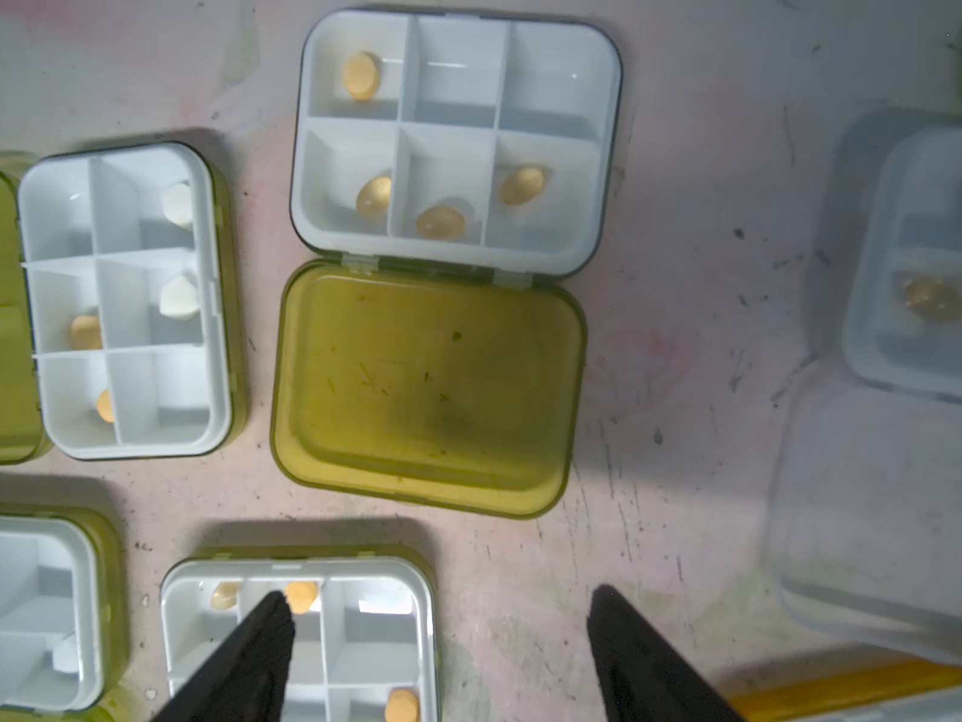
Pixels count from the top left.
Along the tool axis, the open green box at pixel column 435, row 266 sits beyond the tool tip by 72mm.
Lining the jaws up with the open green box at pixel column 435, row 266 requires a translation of 1mm right and 57mm up.
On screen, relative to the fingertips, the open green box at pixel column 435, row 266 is higher.
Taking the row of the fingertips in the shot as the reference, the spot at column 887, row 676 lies below it.
